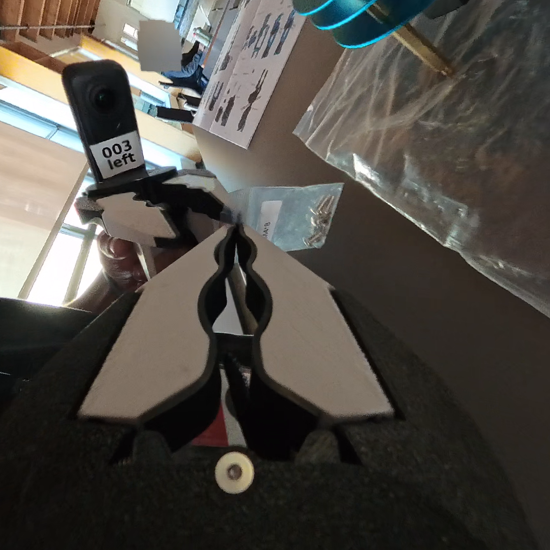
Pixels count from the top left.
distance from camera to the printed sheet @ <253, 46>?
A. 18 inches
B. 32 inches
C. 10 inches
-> A. 18 inches
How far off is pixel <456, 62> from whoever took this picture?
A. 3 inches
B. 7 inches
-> B. 7 inches
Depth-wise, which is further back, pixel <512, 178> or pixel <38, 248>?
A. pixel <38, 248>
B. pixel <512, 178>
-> A. pixel <38, 248>
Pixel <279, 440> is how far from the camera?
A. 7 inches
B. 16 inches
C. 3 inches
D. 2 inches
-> A. 7 inches
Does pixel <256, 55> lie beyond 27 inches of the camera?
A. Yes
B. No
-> B. No
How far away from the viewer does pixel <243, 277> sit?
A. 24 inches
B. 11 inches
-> B. 11 inches
